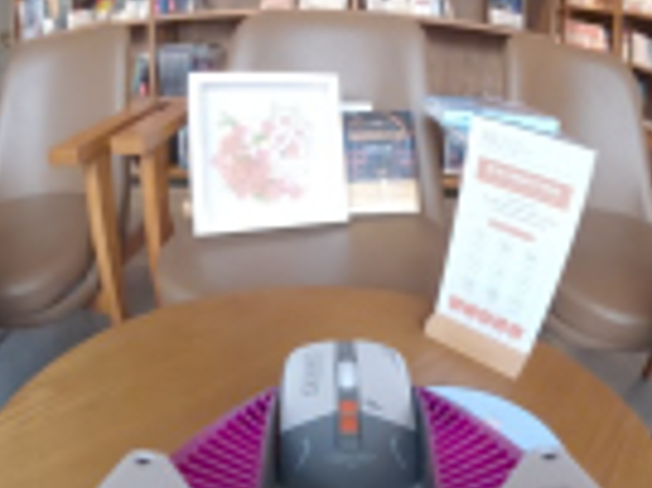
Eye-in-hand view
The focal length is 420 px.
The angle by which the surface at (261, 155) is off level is 62°.
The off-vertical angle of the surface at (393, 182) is 33°.
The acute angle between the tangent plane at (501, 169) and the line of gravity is 2°.
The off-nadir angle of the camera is 59°.
